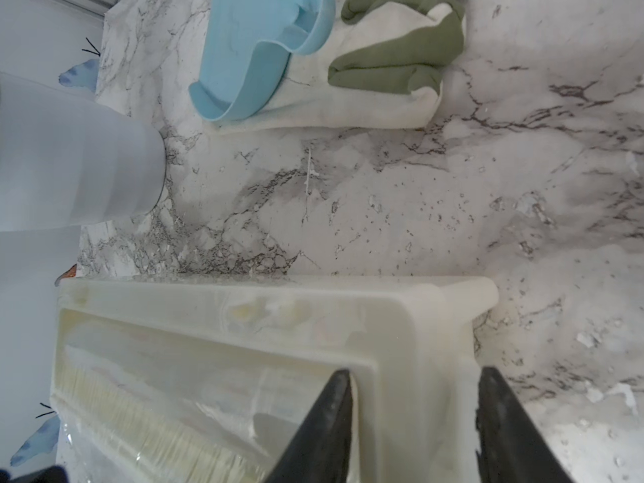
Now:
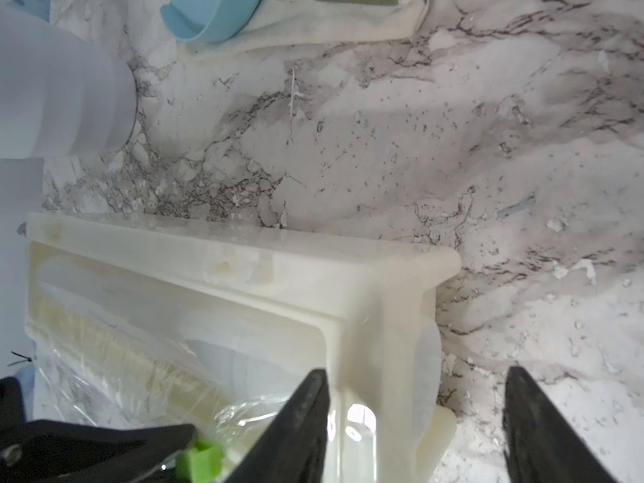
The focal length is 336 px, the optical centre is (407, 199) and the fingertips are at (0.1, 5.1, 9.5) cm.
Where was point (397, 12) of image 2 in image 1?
[410, 102]
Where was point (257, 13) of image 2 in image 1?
[277, 93]
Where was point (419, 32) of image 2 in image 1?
[433, 120]
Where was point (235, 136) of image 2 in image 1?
[253, 209]
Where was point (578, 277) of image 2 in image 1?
[616, 405]
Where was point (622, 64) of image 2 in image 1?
out of view
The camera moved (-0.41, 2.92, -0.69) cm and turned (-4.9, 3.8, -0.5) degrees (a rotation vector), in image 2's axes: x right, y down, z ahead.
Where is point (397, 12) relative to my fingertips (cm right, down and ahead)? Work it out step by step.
In image 1: (410, 102)
Lens distortion: small, but non-square pixels can throw off triangulation
Depth ~ 17.1 cm
Right of the camera ~ -0.5 cm
Down from the camera ~ -8.9 cm
Offset = (right, down, depth) - fingertips = (-0.5, -8.9, 17.1) - (0.1, 5.1, 9.5) = (-0.6, -14.0, 7.6) cm
Between the fingers? no
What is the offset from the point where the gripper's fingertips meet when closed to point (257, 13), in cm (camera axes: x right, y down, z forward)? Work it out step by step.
In image 1: (277, 93)
Lens distortion: small, but non-square pixels can throw off triangulation
Depth ~ 23.4 cm
Right of the camera ~ -10.5 cm
Down from the camera ~ -12.1 cm
Offset = (right, down, depth) - fingertips = (-10.5, -12.1, 23.4) - (0.1, 5.1, 9.5) = (-10.6, -17.2, 13.9) cm
Between the fingers? no
